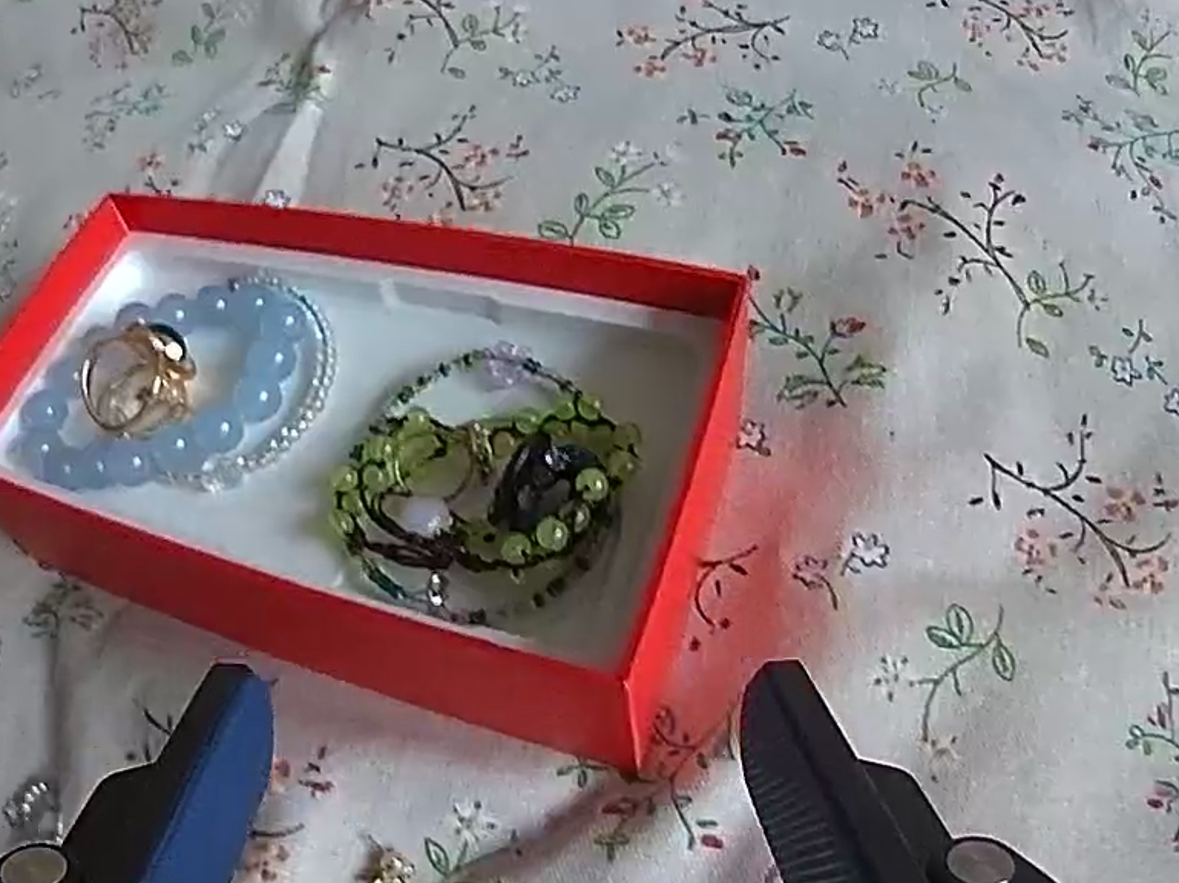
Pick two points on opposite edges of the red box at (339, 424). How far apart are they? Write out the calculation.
Real span ≈ 10.7 cm
Endpoints: (269, 655), (401, 223)
Span in the image = √((401 − 269)² + (655 − 223)²) = 452 px
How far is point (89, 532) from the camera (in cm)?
19.8
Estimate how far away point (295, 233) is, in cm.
23.8
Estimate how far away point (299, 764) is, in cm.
20.3
